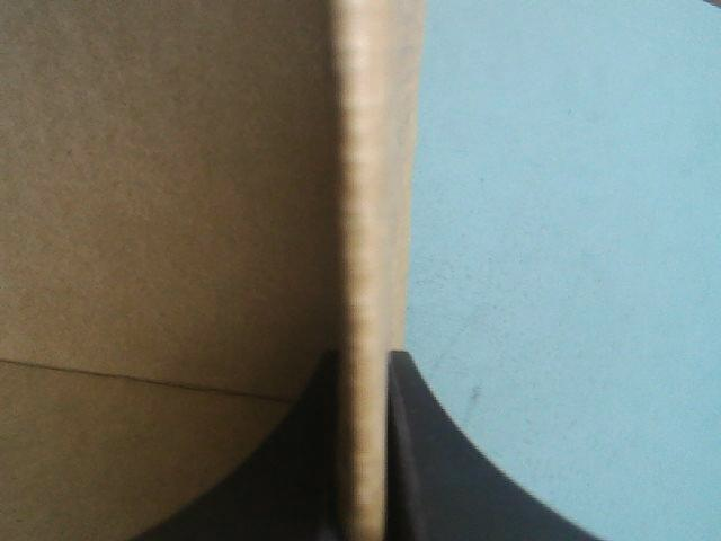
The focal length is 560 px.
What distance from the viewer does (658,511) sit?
14.41 inches

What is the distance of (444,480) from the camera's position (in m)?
0.072

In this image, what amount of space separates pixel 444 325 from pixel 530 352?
61mm

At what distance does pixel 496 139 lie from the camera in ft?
1.312

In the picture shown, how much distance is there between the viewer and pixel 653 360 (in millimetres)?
386

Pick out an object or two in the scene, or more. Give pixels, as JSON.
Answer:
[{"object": "board", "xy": [367, 225]}]

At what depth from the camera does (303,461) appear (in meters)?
0.077

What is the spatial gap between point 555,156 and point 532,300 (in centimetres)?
10.7

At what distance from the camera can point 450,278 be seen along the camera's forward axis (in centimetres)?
37.8

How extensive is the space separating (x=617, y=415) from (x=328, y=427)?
0.349m

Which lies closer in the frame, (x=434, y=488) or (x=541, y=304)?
(x=434, y=488)

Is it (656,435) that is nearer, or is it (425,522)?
(425,522)

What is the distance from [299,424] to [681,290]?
15.38 inches

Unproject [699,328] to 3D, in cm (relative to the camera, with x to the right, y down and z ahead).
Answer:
(23.9, 5.9, 39.4)

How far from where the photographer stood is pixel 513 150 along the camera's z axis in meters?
0.400

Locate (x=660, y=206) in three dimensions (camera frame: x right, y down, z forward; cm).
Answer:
(21.9, -2.7, 40.7)

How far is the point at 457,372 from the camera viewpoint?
0.367m
